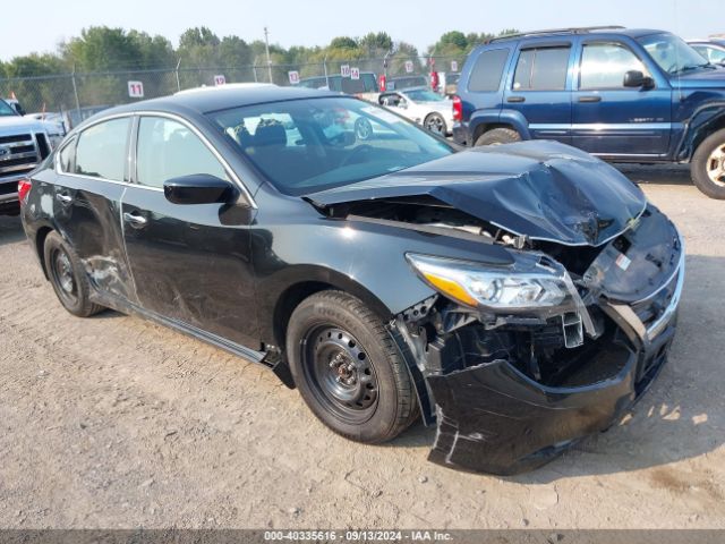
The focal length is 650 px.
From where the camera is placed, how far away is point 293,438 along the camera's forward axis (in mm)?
3434

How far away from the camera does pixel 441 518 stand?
2736mm

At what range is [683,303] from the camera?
4.56m

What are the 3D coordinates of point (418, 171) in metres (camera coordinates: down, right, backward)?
(-0.55, 0.31, -3.56)

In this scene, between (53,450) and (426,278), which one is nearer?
(426,278)

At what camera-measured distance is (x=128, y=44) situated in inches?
1727

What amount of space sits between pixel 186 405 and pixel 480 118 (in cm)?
668

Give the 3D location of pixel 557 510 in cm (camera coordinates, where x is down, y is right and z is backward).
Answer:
(99, 81, -271)

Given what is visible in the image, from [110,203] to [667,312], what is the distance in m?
3.42

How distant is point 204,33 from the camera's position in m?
59.6

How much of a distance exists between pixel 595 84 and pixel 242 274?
256 inches

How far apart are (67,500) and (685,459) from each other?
288 cm

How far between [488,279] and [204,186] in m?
1.56

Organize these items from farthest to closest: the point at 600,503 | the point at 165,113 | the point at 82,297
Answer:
1. the point at 82,297
2. the point at 165,113
3. the point at 600,503

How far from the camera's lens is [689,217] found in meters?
6.96

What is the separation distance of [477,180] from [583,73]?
618 centimetres

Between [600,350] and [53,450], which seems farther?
[53,450]

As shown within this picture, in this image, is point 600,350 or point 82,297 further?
point 82,297

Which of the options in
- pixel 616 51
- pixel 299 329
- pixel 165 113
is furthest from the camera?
pixel 616 51

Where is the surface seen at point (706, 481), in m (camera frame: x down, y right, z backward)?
(0.90, 1.47, -2.80)

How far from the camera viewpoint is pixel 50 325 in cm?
539

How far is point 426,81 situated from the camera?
71.8 ft

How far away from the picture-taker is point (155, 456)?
3.40 metres
